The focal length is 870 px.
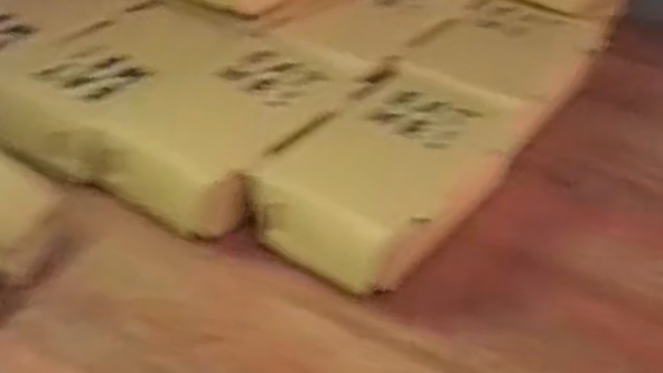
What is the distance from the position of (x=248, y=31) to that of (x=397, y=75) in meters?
0.110

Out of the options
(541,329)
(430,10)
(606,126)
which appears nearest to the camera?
(541,329)

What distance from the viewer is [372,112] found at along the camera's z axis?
0.526m

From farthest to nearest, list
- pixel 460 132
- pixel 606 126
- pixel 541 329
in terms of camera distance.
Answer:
pixel 606 126
pixel 460 132
pixel 541 329

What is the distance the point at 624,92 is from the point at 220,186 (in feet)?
1.000

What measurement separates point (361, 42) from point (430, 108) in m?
0.094

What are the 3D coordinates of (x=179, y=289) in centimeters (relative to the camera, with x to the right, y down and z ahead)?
(-8.1, 5.5, 47.3)

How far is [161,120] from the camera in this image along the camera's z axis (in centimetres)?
50.9

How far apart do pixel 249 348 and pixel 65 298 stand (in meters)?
0.100

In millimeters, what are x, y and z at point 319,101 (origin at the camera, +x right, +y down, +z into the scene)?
(-7, -52, 535)

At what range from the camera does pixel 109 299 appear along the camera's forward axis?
0.463m

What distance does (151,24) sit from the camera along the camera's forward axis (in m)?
0.609

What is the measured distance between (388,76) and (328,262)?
0.166 metres

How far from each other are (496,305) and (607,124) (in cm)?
18.3

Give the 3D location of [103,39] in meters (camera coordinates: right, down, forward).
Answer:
(-0.151, -0.098, 0.588)

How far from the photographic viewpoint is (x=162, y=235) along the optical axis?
1.619ft

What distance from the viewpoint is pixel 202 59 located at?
0.568 meters

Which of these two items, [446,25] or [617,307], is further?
[446,25]

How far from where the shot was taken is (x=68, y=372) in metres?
0.426

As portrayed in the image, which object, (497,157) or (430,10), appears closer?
(497,157)

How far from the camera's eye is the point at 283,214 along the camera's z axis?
0.474 meters

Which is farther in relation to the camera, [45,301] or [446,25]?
[446,25]

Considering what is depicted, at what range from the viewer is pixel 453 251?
1.659ft
